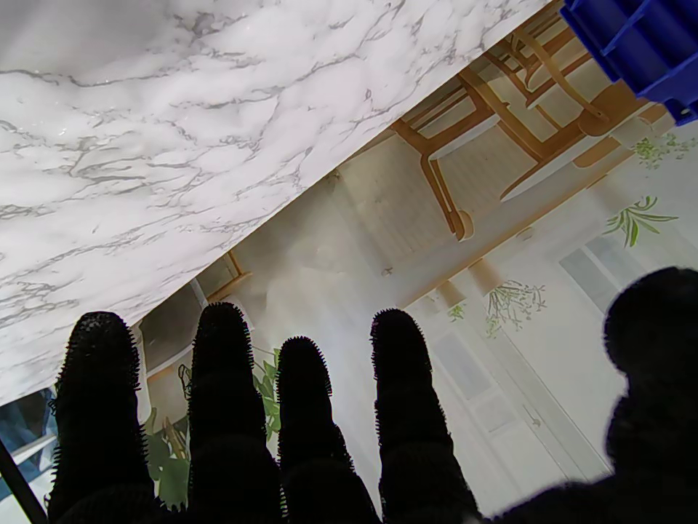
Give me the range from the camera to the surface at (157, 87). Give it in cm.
18.1 centimetres.

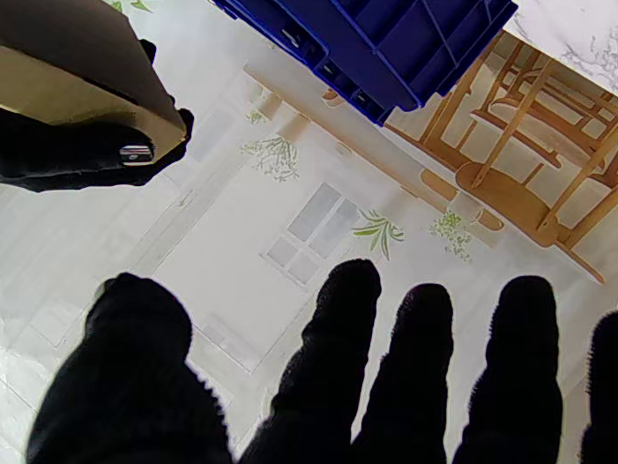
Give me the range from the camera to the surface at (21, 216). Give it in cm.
84.9 centimetres.

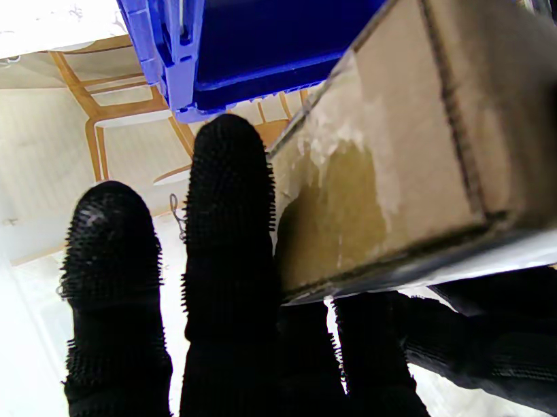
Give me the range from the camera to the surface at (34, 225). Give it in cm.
58.1 centimetres.

